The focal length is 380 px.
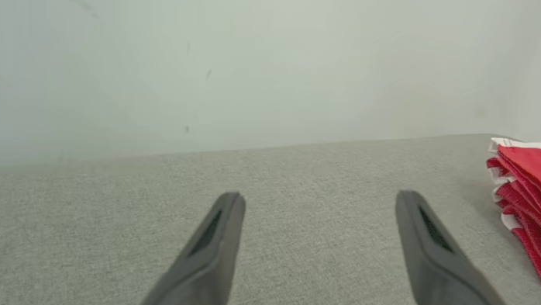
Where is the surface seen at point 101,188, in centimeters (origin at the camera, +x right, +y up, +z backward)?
(-12.0, -2.6, -28.9)

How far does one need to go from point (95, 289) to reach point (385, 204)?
21.8cm

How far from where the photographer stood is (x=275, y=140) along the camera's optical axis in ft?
2.345

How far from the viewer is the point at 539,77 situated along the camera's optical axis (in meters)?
0.971

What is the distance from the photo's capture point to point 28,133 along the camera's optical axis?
53.5 cm

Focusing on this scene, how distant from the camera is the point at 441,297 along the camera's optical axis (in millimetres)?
71

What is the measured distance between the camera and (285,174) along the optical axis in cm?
34.6

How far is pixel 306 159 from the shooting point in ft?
1.265

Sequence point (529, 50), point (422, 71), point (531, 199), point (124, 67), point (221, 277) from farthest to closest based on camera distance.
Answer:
point (529, 50) → point (422, 71) → point (124, 67) → point (531, 199) → point (221, 277)

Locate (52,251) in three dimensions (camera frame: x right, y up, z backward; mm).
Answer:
(-118, -54, -221)

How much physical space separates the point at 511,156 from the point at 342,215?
153 millimetres

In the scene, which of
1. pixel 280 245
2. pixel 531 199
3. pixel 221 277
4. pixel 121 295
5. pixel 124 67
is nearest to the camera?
pixel 221 277

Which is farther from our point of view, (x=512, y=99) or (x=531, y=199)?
(x=512, y=99)

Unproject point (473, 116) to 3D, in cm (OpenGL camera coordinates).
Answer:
(51.6, 9.0, -93.2)

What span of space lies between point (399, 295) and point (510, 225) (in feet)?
0.499

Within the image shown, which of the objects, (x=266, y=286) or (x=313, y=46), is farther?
(x=313, y=46)

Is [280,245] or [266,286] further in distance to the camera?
[280,245]

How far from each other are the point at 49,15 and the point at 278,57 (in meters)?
0.317

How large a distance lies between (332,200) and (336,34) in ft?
1.405

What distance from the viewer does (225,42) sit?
1.918 feet

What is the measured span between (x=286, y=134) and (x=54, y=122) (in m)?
0.365

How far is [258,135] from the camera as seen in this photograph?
695 millimetres

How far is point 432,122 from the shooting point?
2.866ft
